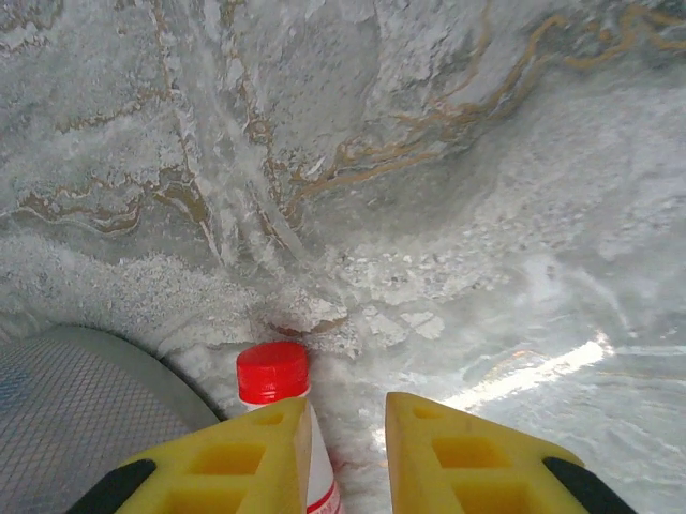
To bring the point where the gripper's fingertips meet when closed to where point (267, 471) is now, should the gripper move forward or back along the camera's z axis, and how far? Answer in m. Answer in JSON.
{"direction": "back", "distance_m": 0.032}

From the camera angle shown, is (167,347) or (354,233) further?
(167,347)

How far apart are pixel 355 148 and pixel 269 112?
3.8 centimetres

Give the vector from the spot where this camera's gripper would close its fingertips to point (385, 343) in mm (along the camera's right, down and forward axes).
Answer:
(16, 1, 83)

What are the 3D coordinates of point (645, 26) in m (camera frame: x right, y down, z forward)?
(0.086, -0.066, 0.119)

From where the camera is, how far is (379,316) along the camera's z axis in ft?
0.570

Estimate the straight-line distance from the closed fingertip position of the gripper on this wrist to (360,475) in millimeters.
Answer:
129

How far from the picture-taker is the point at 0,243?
0.245 meters

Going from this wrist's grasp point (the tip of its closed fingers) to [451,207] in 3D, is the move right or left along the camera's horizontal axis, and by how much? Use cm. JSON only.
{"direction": "right", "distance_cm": 3.8}

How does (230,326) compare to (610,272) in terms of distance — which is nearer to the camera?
(610,272)

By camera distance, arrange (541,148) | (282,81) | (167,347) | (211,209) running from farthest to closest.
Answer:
(167,347), (211,209), (282,81), (541,148)

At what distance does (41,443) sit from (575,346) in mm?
210

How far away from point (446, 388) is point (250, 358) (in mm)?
82

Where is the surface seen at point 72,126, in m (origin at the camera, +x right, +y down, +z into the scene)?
(-0.132, -0.064, 0.202)

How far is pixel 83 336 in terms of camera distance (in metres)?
0.224

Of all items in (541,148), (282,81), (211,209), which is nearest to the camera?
(541,148)

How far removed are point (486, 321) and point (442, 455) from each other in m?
0.095

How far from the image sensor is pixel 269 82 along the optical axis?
0.530 ft

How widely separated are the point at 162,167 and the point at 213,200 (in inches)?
1.18

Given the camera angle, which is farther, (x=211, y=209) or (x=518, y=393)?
(x=211, y=209)

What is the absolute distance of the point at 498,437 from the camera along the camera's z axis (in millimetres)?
70

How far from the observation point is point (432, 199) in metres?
0.153

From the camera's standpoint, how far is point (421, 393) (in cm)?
17.7

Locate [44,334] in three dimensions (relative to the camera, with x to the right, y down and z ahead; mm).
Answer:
(-168, 43, 232)

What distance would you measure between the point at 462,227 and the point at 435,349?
0.052m

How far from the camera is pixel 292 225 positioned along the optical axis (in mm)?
176

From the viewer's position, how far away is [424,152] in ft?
0.489
